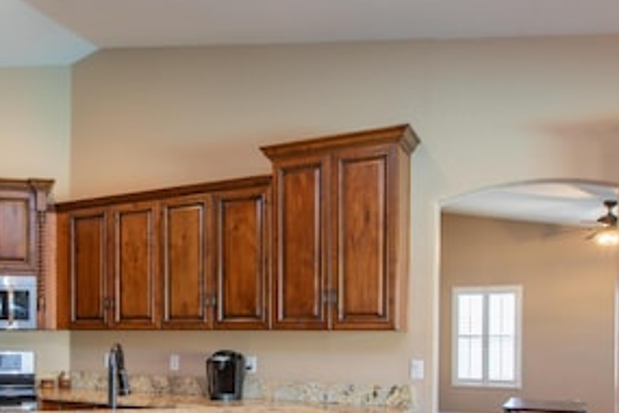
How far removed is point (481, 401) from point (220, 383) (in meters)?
6.85

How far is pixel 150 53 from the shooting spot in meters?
4.91

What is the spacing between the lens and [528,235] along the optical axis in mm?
10136

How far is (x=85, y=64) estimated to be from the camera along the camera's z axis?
16.7ft

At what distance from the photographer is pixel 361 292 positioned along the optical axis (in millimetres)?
3785

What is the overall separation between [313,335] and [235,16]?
77.0 inches

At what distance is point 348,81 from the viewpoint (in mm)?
4426

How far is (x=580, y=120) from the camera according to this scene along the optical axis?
405 cm

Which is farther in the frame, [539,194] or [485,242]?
[485,242]

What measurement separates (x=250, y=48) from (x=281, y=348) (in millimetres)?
2007

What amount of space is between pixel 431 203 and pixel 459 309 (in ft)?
21.6

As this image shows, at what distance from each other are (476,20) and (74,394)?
334cm

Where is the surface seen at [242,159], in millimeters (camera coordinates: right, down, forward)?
(-473, -300, 4578)

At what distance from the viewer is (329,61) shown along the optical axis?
14.7ft

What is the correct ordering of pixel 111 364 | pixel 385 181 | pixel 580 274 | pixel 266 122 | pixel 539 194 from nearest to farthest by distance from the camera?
pixel 111 364
pixel 385 181
pixel 266 122
pixel 539 194
pixel 580 274

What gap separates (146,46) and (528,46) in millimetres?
2447

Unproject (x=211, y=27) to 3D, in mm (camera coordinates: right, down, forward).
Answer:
(-609, -1052, 4155)

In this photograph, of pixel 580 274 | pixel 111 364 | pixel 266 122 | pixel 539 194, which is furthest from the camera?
pixel 580 274

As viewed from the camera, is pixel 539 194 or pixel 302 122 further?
pixel 539 194

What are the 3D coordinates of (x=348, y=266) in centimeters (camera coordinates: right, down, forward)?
(20, 35, 383)

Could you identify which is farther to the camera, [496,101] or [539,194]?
[539,194]

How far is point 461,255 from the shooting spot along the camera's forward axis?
1049 centimetres

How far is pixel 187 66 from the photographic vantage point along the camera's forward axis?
4822mm
